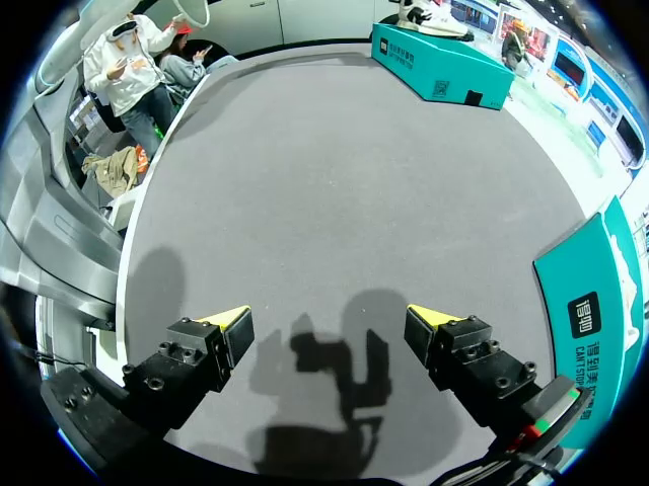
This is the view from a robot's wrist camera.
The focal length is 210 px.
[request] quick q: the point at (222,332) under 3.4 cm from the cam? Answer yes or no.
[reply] No.
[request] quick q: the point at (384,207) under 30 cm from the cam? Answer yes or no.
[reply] Yes.
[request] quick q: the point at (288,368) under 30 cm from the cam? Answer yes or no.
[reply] Yes.
